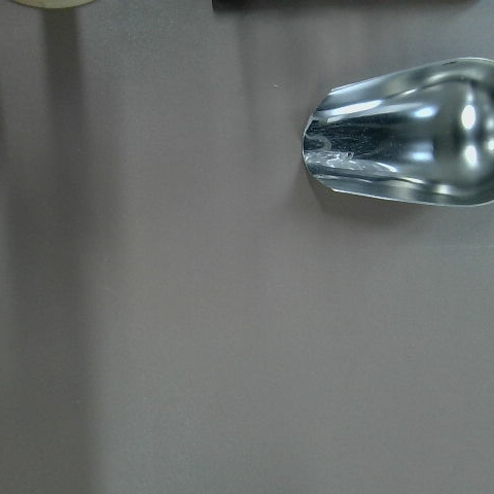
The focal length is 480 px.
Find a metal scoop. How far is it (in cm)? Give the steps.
Pixel: (427, 134)
Edges: (412, 69), (412, 202)
Size in the image = 202 - 69 = 133 px
Physical size: about 9.4 cm
Depth = focal length * physical size / size in the image = 480 * 9.4 / 133 = 33.9 cm
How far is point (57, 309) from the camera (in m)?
0.339
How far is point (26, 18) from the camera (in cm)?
33.5
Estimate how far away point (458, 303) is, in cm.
35.2
